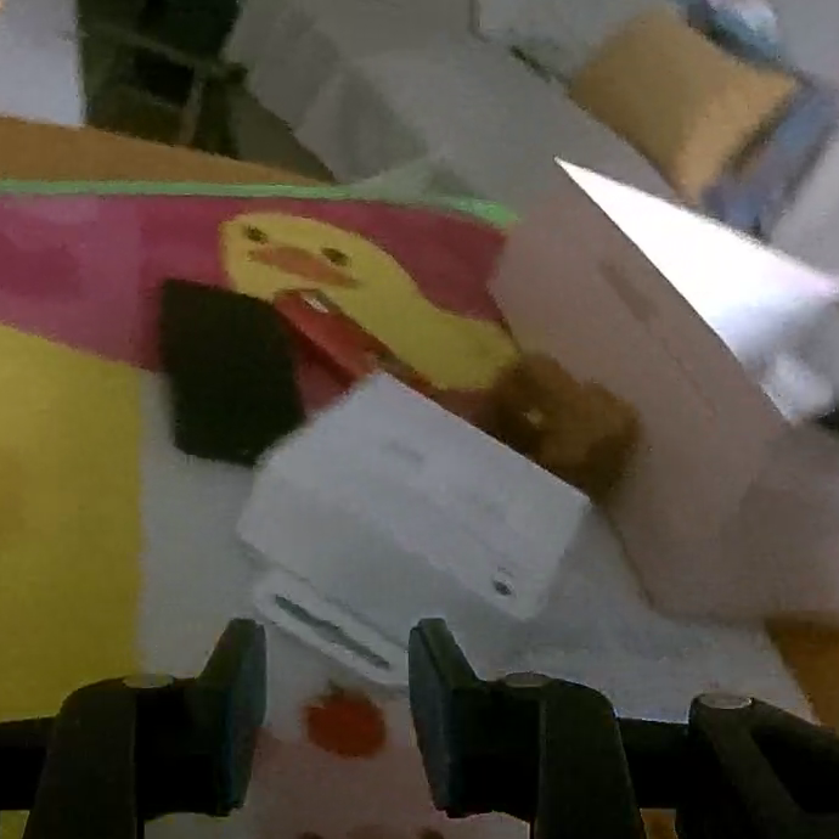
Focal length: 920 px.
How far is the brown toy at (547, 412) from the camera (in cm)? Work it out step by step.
Real span ~ 5.0 cm
Edge pixels: (496, 381), (627, 461)
Apparent span = sqrt((627 - 496)**2 + (461 - 381)**2) = 153 px
Depth = focal length * real span / apparent span = 920 * 5.0 / 153 = 30.1 cm
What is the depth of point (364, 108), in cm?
124.6
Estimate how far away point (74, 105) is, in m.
0.81
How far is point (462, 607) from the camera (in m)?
0.20
